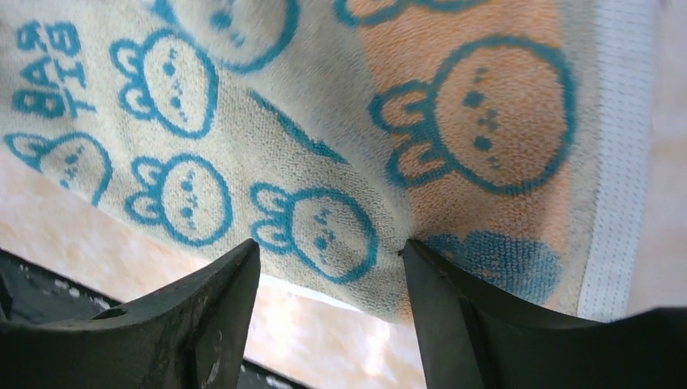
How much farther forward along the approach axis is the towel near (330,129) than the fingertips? 3.0 cm
